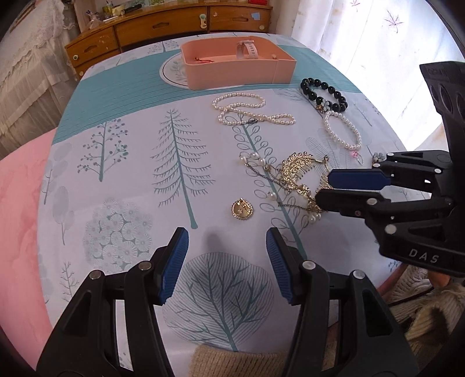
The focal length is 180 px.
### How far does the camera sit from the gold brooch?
Approximately 16.6 cm.

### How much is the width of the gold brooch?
Approximately 1.9 cm.

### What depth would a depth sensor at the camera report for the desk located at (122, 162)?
Approximately 18.3 cm.

